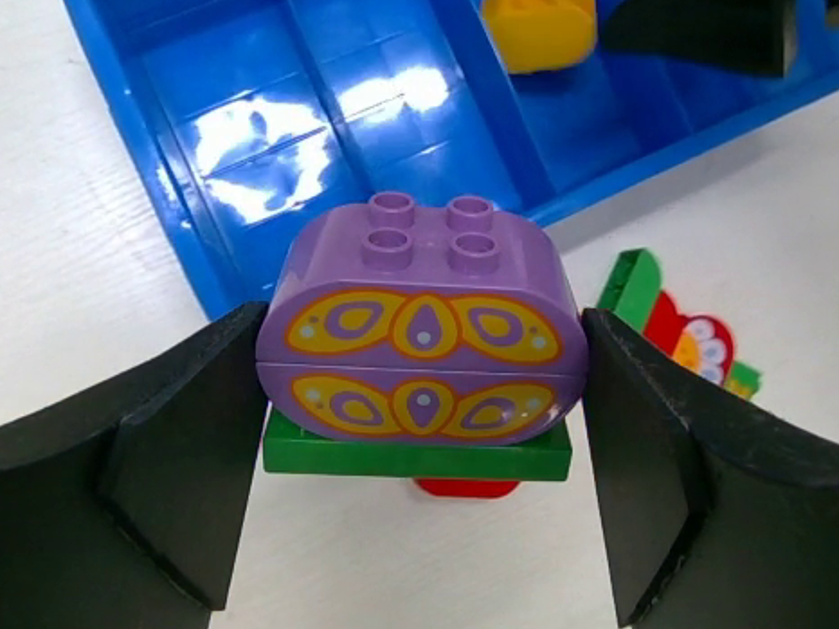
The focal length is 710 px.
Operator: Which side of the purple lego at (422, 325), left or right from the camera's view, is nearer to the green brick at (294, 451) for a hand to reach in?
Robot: Left
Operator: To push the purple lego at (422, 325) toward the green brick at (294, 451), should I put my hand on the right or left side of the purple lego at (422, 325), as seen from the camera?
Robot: Right
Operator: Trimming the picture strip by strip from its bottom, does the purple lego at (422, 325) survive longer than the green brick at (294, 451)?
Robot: Yes
